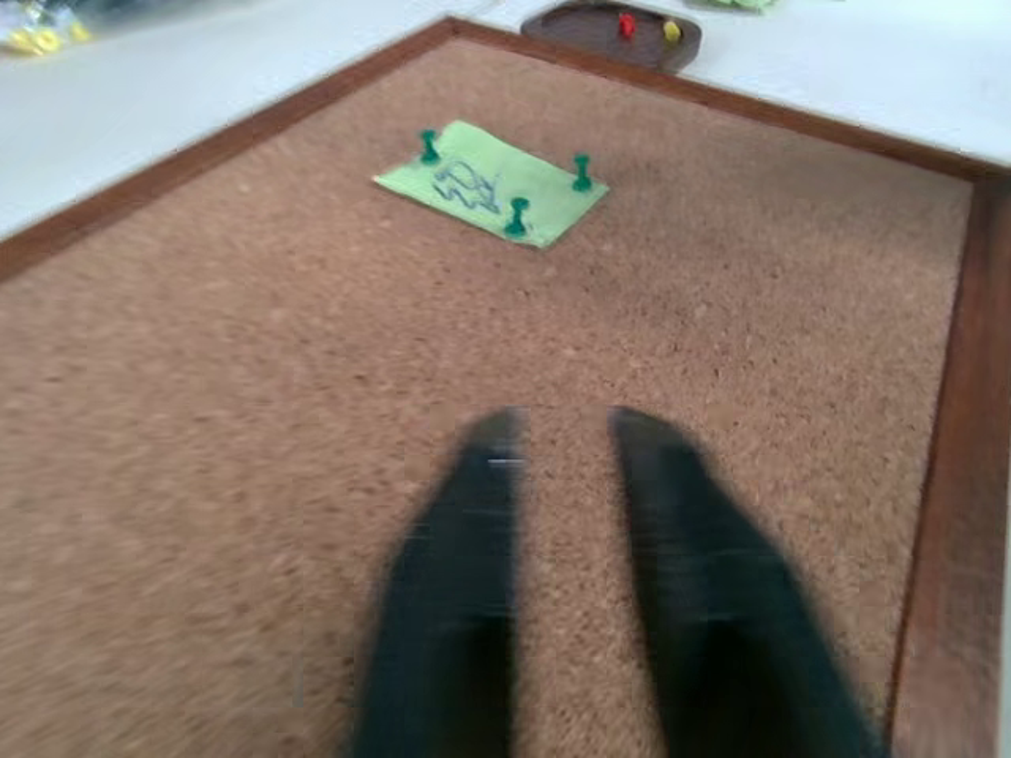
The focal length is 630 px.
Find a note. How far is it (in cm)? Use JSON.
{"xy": [488, 182], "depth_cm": 23.7}
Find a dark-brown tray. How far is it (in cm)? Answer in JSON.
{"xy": [593, 49], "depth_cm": 32.8}
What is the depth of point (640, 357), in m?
0.182
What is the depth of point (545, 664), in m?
0.125
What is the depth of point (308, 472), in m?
0.151
